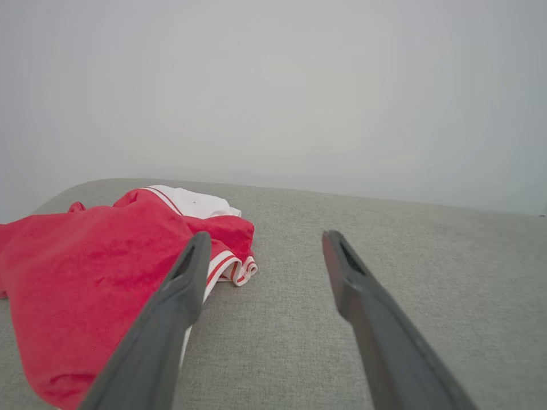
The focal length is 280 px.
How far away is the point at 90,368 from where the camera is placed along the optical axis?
166 mm

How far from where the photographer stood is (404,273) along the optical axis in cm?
30.0

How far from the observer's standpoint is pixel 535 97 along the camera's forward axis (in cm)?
53.5

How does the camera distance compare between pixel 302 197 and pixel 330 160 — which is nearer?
pixel 302 197

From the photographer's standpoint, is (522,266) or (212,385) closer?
(212,385)

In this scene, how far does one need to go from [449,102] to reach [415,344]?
60.6 cm

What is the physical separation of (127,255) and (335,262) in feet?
0.609

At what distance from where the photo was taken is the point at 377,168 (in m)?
0.602

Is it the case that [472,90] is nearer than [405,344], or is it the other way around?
[405,344]

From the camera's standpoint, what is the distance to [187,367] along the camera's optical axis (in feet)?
0.678

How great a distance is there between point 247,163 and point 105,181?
0.259 metres

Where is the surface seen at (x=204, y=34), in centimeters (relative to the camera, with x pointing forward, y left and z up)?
(45.2, 11.5, 28.2)

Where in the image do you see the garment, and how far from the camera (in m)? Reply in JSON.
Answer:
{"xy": [87, 274], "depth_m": 0.207}

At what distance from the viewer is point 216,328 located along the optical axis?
9.13 inches

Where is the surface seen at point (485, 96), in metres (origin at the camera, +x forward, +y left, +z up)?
(0.529, -0.404, 0.207)

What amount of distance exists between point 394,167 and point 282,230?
369 mm

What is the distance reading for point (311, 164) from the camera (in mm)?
589

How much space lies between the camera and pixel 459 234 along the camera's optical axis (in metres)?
0.374
